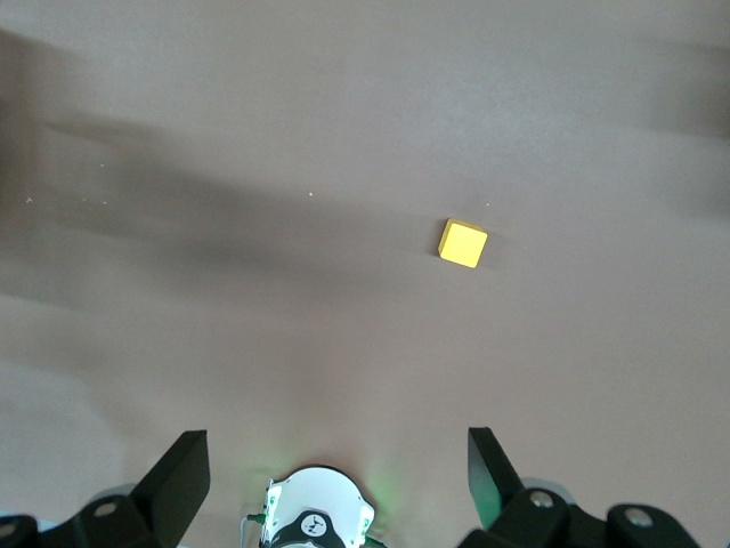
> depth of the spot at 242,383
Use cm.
Approximately 72.2 cm.
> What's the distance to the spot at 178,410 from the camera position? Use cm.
Approximately 75.0 cm.
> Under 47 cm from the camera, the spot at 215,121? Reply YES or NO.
NO
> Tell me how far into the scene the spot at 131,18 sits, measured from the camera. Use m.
Approximately 0.582 m.
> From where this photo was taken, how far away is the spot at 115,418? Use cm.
76.8 cm.
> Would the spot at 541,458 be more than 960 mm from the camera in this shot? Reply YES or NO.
NO
